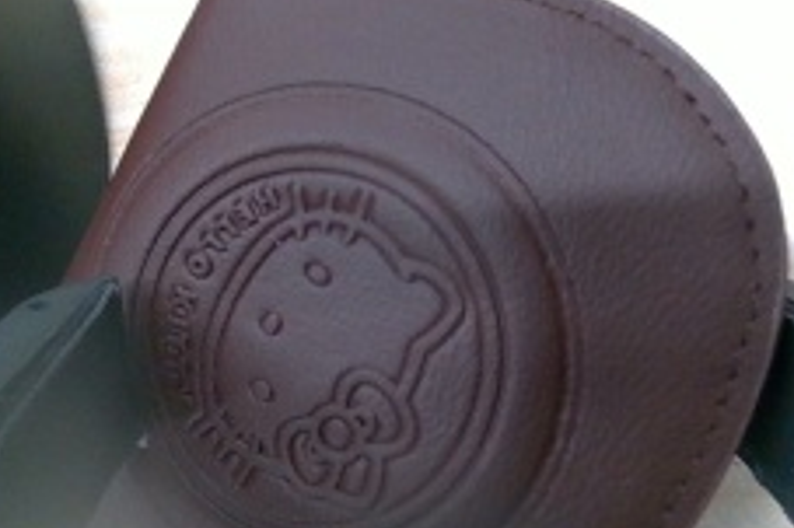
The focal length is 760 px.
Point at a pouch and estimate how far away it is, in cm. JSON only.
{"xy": [407, 323], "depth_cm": 8.8}
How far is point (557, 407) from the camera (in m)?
0.085
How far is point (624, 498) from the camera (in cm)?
8.3
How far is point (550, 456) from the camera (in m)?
0.085
